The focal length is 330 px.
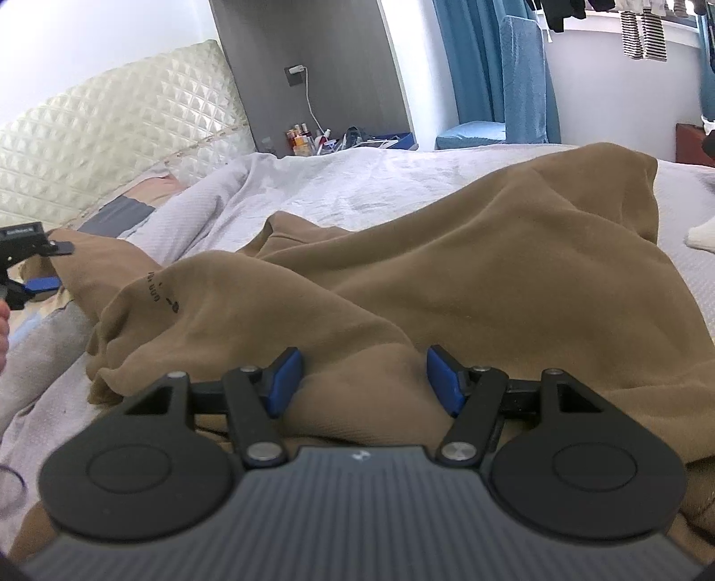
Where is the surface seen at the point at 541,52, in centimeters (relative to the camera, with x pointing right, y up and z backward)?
(80.2, 104.6, -109.1)

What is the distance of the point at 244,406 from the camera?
0.073m

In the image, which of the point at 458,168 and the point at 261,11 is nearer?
the point at 458,168

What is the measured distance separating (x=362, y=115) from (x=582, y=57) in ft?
4.537

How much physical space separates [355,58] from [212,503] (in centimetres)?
154.0

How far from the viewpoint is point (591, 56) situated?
1236mm

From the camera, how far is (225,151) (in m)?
1.088

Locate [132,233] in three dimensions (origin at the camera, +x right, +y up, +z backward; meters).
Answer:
(-0.440, 0.090, -0.510)

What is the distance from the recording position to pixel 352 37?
45.31 inches

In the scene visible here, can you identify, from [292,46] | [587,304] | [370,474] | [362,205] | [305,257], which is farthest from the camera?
[292,46]

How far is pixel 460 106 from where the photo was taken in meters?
1.850

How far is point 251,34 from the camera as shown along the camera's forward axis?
110.3 centimetres

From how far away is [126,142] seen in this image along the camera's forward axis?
75.5 cm

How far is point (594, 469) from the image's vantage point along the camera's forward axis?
45mm

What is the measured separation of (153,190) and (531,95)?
1507 millimetres

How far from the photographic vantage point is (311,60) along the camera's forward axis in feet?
4.219

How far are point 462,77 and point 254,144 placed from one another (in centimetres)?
137.4

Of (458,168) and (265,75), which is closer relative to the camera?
(458,168)

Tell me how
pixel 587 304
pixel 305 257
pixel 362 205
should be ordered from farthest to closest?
pixel 362 205
pixel 305 257
pixel 587 304

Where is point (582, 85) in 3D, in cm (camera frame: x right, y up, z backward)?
(127.6, 115.2, -138.5)

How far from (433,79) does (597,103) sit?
3.330 feet

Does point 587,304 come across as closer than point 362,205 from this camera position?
Yes

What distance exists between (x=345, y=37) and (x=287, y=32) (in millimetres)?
315
